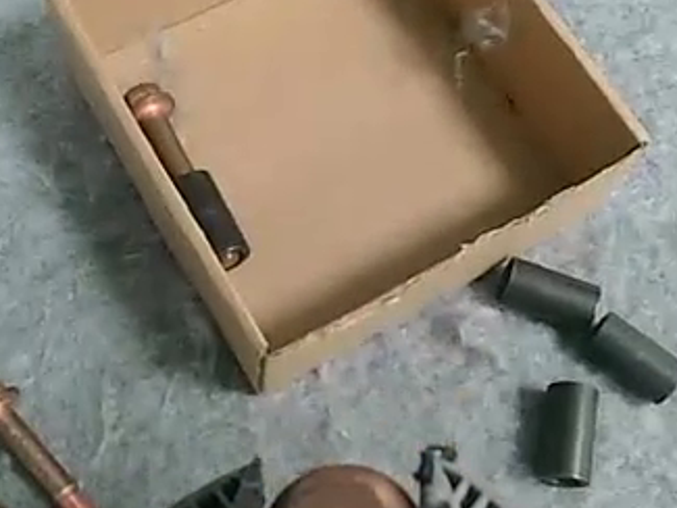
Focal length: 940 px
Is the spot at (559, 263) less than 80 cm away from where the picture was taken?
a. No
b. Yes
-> b.
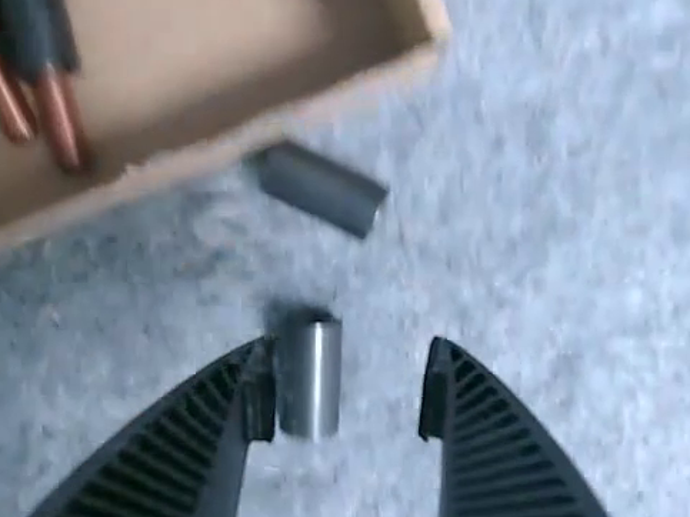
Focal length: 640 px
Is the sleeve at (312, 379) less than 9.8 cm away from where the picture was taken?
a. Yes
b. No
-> b.
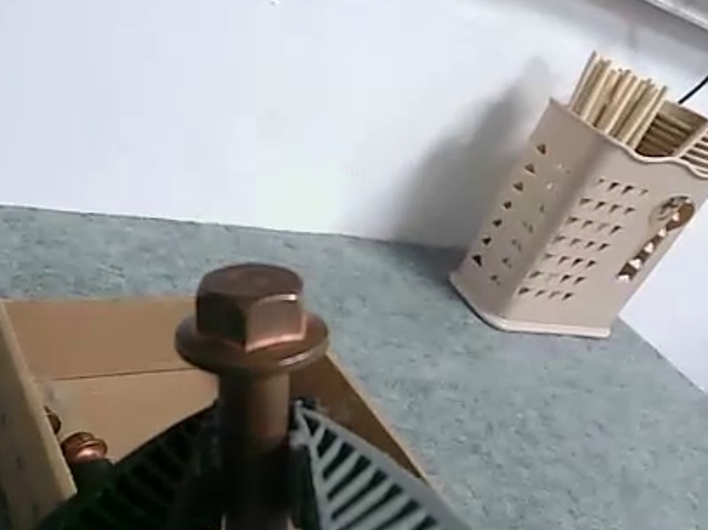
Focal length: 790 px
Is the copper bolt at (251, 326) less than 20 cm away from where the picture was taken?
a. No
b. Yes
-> b.
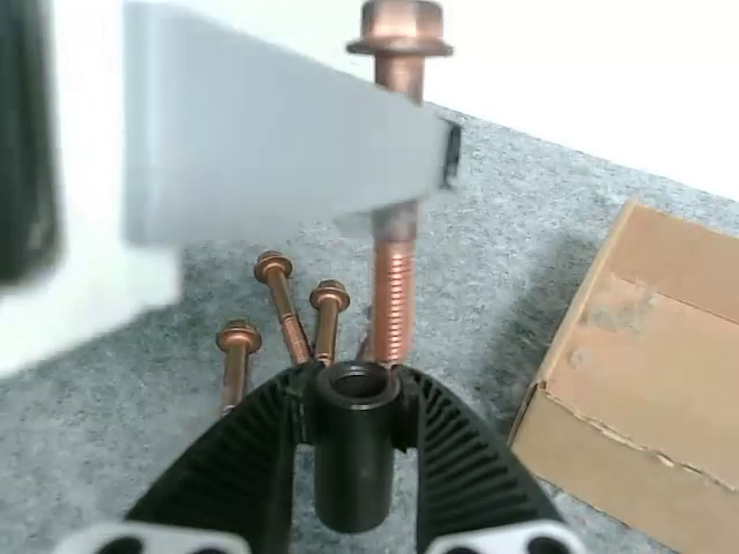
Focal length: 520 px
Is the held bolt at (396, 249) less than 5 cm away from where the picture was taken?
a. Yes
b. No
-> b.
